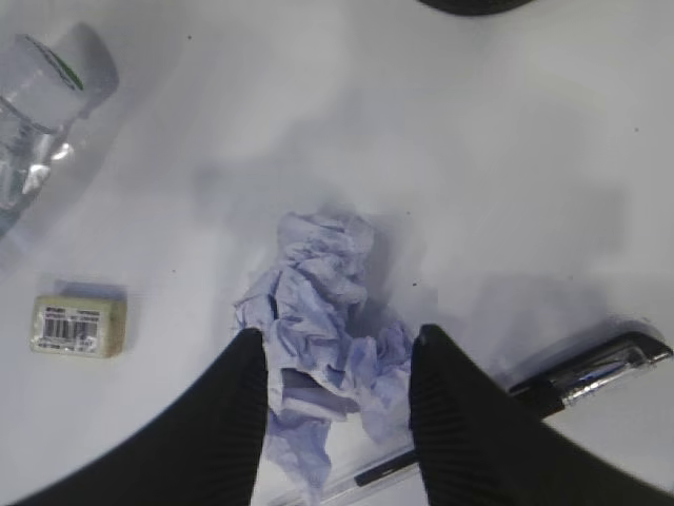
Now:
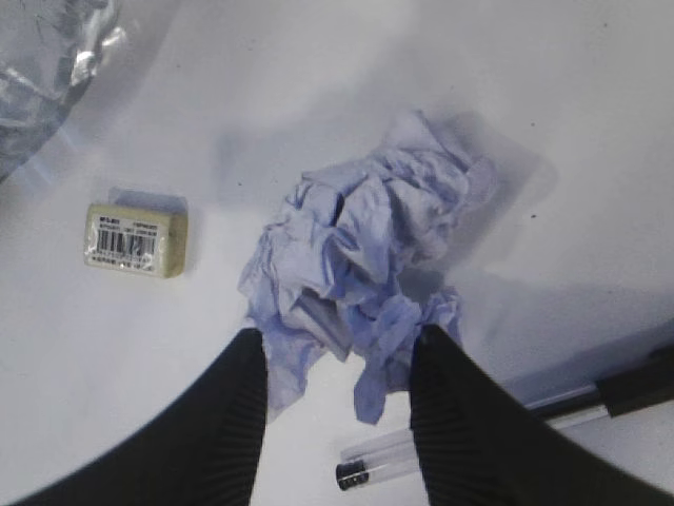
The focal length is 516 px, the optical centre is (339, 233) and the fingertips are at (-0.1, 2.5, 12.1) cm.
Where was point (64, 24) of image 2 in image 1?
[19, 146]
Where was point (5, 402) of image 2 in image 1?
out of view
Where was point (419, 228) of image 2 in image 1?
[337, 284]
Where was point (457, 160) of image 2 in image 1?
[334, 228]
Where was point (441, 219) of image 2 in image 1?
[348, 270]
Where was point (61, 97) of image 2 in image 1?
[15, 205]
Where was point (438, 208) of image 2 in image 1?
[341, 263]
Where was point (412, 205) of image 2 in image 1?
[322, 271]
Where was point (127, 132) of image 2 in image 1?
[72, 231]
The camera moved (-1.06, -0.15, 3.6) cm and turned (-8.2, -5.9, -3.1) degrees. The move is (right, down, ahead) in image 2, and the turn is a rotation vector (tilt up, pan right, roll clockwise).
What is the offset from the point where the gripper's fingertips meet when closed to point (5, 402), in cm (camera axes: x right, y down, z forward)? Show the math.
Same point in image 1: out of view, so can't triangulate
Estimated depth: about 21.0 cm
Right of the camera = (x - centre x) * depth / focal length = (5 - 339) * 21.0 / 516 = -13.6 cm
Down from the camera = (y - centre y) * depth / focal length = (402 - 233) * 21.0 / 516 = 6.9 cm
Offset = (right, down, depth) - fingertips = (-13.6, 6.9, 21.0) - (-0.1, 2.5, 12.1) = (-13.5, 4.4, 8.9) cm
Between the fingers? no
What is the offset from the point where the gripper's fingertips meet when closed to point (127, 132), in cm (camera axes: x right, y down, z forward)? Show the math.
Same point in image 1: (72, 231)
Lens distortion: small, but there's too little parallax to triangulate reliably
Estimated depth: about 18.6 cm
Right of the camera = (x - centre x) * depth / focal length = (127 - 339) * 18.6 / 516 = -7.6 cm
Down from the camera = (y - centre y) * depth / focal length = (132 - 233) * 18.6 / 516 = -3.6 cm
Offset = (right, down, depth) - fingertips = (-7.6, -3.6, 18.6) - (-0.1, 2.5, 12.1) = (-7.5, -6.1, 6.5) cm
Between the fingers? no
